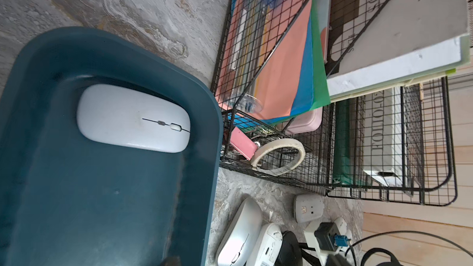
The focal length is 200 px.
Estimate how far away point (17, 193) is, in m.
0.161
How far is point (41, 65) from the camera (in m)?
0.148
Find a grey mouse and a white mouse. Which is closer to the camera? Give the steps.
Grey mouse: at (241, 237), depth ≈ 30.0 cm
White mouse: at (124, 117), depth ≈ 20.1 cm
Compare the depths: 20.1 < 30.0
Closer: white mouse
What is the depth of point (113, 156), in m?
0.211
